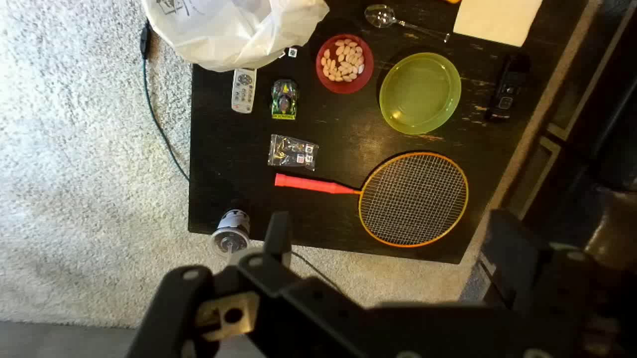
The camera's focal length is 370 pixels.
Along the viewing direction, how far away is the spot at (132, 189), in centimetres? 115.8 centimetres
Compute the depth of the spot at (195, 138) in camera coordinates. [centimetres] 87.0 centimetres
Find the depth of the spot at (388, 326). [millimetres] 79 millimetres
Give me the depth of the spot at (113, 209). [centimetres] 119.6 centimetres
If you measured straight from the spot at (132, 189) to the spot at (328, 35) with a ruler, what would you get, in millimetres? 798 millimetres
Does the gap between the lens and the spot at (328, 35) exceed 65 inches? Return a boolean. false
